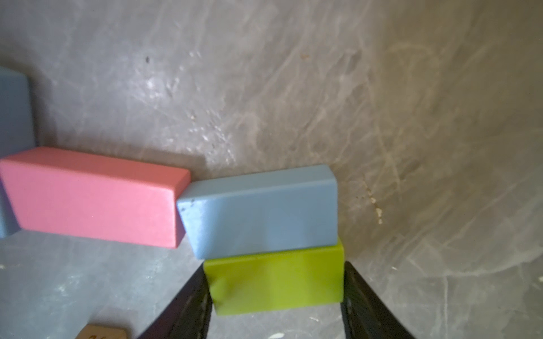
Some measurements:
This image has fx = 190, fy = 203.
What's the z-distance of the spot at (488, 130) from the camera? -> Looks like 7.9 centimetres.
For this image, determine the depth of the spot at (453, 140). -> Looks like 8.0 centimetres.
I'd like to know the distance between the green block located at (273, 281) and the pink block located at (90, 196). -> About 7.8 centimetres.
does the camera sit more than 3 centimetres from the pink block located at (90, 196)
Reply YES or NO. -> YES
